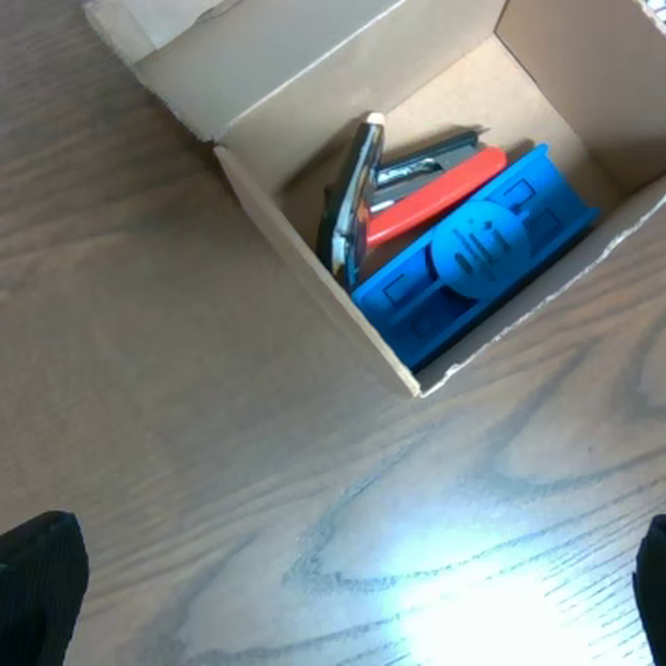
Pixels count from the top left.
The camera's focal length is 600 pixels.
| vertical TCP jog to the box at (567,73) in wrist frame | Up 5.7 centimeters |
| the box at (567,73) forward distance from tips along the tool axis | 29.3 centimeters |
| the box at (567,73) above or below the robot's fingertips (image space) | Above |
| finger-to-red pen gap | 27.3 centimeters |
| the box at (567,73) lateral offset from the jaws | Right 11.7 centimeters |
